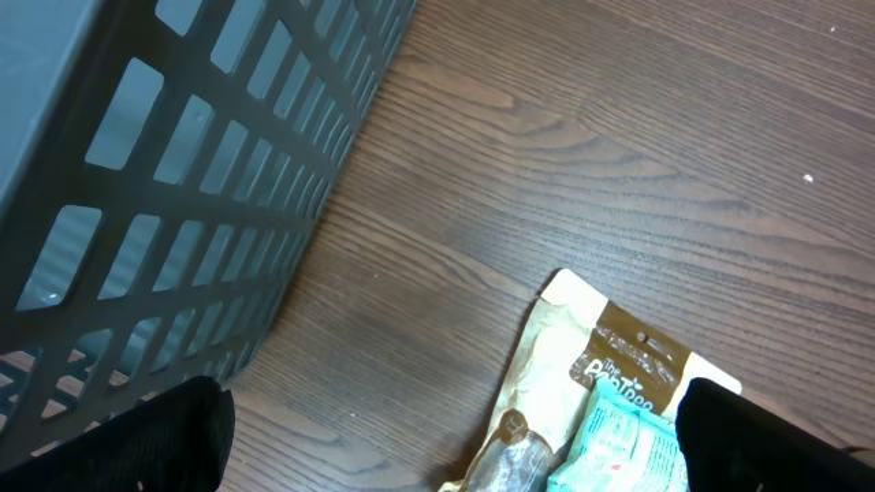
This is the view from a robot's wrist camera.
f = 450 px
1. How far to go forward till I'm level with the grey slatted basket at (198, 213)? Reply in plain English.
In the pointing direction, the distance still to close between the jaws and the grey slatted basket at (198, 213) is 7.8 centimeters.
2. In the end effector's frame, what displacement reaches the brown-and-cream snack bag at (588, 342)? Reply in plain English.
In the end effector's own frame, reaching the brown-and-cream snack bag at (588, 342) takes a move of 10.4 centimeters right, 12.3 centimeters down and 17.8 centimeters forward.
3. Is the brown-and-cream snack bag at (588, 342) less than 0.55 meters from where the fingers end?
yes
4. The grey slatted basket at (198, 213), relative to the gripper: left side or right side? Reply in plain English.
To reach the grey slatted basket at (198, 213), the hand has to go left.
